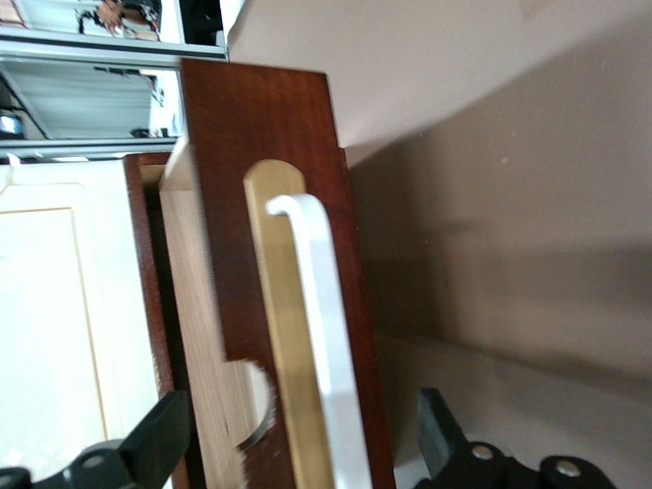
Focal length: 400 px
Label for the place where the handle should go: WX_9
How far do you reckon the white bar handle at (317, 286) is from the pale wood strip at (276, 307) in cm? Tell me briefly. 2.2 cm
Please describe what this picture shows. A robot's gripper is close to a dark reddish-brown wooden front with a white handle on a tan strip, beside a white panelled door and a beige surface.
Check whether the distance from the camera to the white bar handle at (317, 286) is below 30 cm. Reply YES or NO. YES
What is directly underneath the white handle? A tan strip
depth from camera for the pale wood strip at (276, 307)
Measure in cm. Answer in a sentence. It's 16.7 cm away.
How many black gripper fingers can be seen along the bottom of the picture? There are two black gripper fingers.
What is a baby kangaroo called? A joey
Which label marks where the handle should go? WX_9
